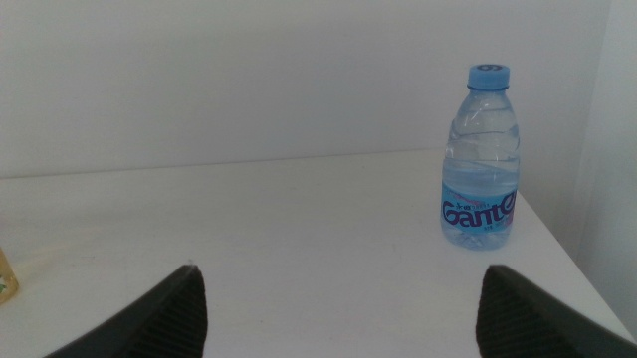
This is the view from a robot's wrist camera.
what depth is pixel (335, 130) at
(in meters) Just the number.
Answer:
0.604
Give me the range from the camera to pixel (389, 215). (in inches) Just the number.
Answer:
18.7
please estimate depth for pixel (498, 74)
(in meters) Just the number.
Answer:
0.360
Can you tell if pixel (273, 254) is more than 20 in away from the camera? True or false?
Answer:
False
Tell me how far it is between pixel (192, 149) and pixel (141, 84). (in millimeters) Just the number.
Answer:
105
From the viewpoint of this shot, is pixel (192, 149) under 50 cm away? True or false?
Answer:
False
